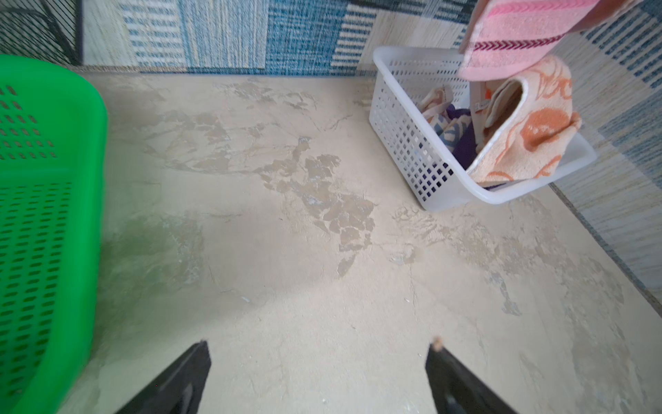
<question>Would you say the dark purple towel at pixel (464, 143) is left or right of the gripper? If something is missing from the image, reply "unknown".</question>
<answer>right</answer>
